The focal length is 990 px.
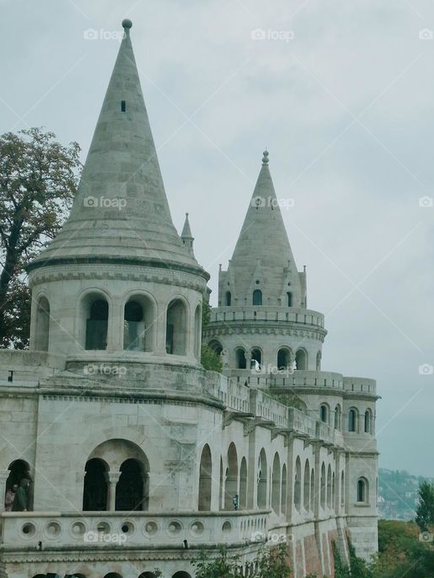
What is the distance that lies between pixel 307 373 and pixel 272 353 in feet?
8.50

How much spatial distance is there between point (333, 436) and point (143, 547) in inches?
1318

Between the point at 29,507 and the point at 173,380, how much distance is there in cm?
462

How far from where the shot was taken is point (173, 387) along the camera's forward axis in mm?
24574

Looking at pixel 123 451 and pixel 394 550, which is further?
pixel 394 550

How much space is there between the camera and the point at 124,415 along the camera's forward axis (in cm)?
2405

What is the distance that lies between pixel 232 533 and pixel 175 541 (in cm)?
163

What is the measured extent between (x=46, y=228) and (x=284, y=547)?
1752 cm

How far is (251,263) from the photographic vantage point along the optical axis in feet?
196

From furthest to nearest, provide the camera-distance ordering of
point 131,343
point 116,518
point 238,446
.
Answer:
point 238,446, point 131,343, point 116,518

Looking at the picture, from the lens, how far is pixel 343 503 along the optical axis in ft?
194

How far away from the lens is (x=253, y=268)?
5969 cm

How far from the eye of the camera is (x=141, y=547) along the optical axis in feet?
72.5

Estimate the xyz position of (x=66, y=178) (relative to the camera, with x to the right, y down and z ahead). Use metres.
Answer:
(-5.36, -3.93, 35.76)

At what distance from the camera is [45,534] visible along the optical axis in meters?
21.7

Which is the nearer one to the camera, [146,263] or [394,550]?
[146,263]

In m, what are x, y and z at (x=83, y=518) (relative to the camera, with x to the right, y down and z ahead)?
(-2.94, 5.04, 21.75)

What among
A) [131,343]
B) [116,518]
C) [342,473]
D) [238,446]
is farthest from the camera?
[342,473]

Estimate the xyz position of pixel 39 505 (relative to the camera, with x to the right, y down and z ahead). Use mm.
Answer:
(-4179, 5115, 23392)

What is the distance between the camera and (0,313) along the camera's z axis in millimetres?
34503

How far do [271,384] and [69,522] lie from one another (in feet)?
116

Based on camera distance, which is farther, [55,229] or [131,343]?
[55,229]

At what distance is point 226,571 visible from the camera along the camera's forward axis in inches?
673
